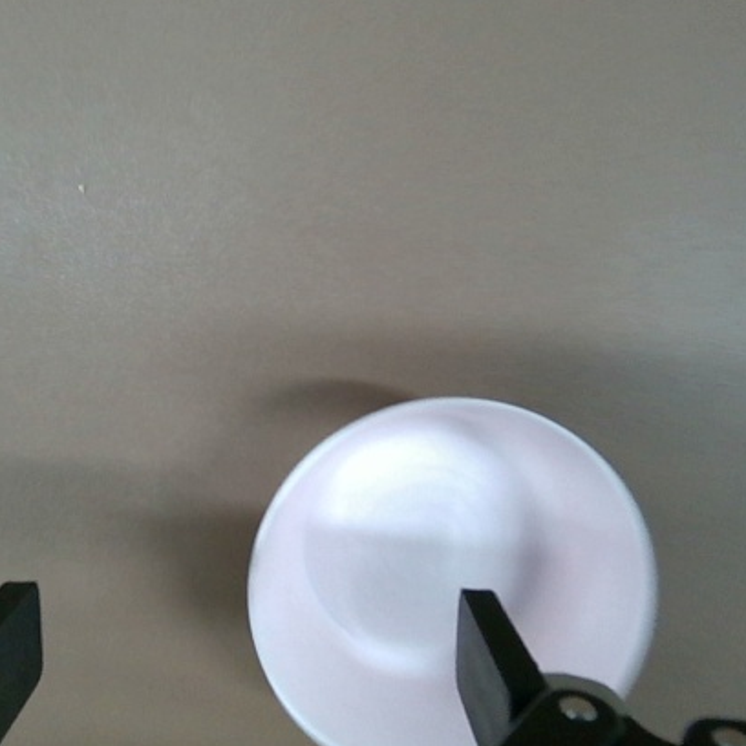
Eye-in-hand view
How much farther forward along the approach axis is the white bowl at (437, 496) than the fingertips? approximately 8.2 cm
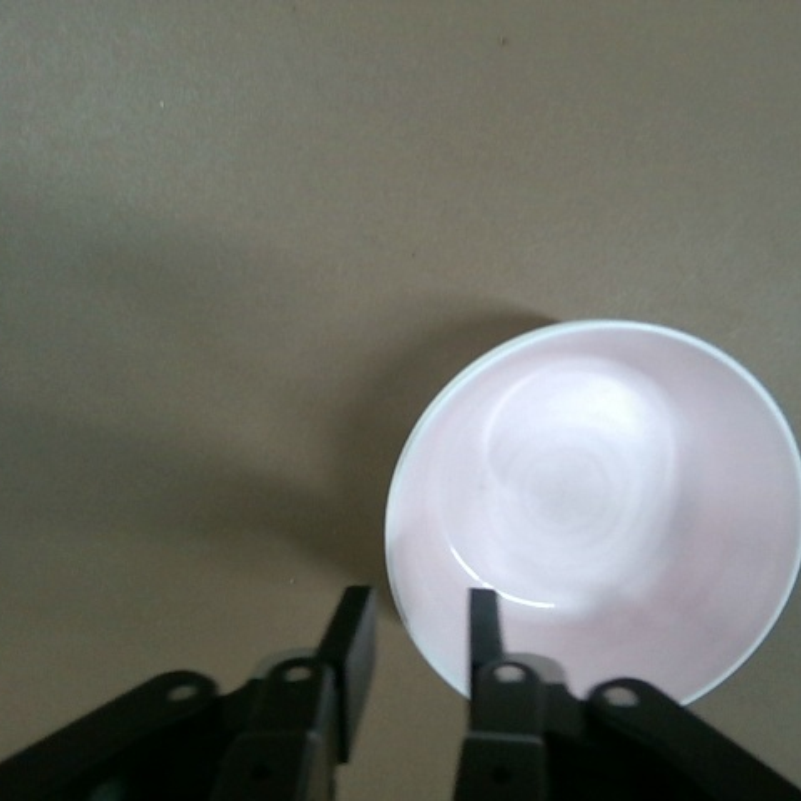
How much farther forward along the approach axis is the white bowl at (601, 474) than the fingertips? approximately 4.8 cm
